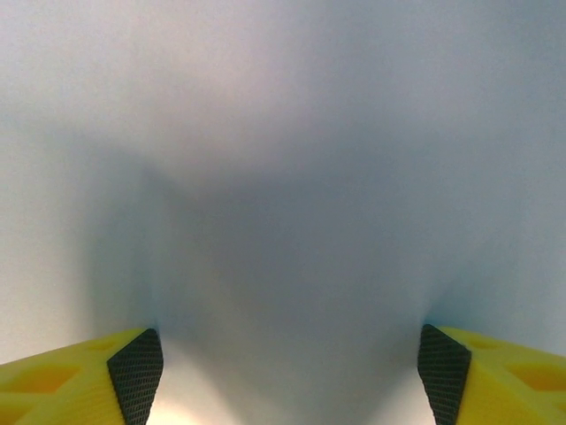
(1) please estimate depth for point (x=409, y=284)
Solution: 9.0 cm
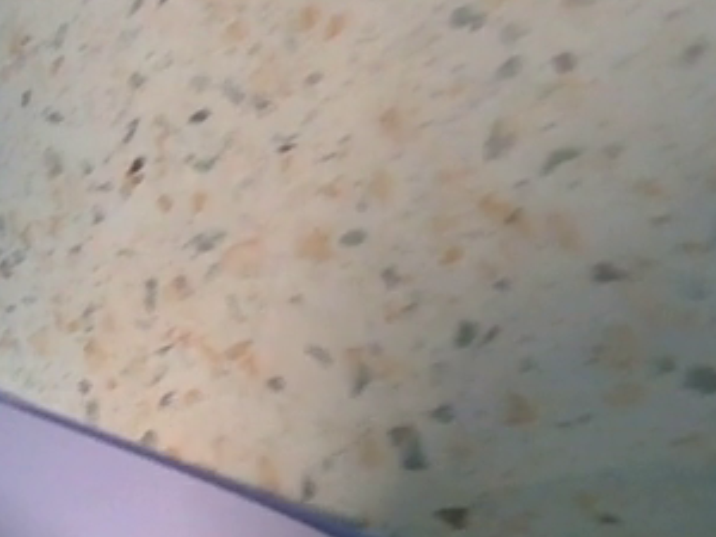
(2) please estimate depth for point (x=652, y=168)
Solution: 7.8 cm
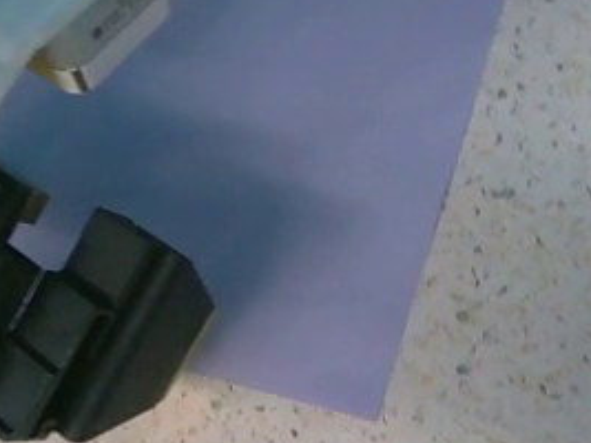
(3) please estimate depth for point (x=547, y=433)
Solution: 25.3 cm
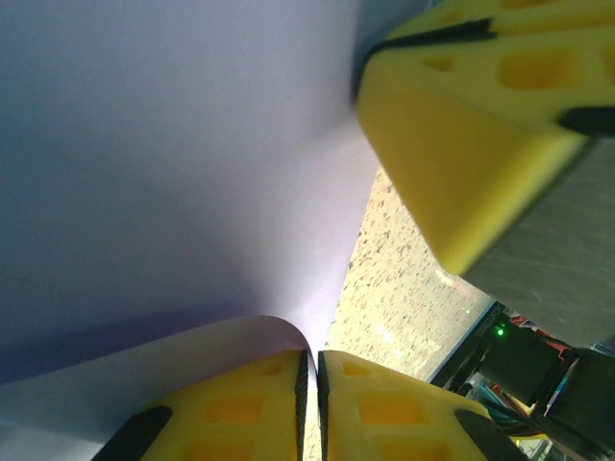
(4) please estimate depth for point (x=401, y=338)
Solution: 20.0 cm
